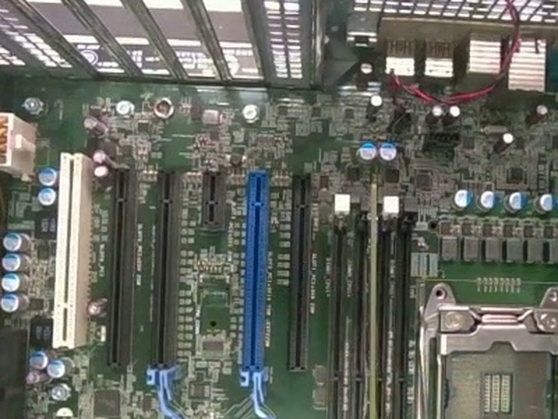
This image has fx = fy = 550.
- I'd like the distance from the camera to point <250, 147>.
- 27.2 centimetres.
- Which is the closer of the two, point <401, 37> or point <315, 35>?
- Point <315, 35>.
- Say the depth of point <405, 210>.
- 24.3 centimetres.
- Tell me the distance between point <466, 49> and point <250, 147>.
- 10.9 centimetres.
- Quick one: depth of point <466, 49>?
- 24.7 centimetres.
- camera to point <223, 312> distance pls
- 26.2 centimetres.
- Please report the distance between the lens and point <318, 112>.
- 27.2 centimetres.
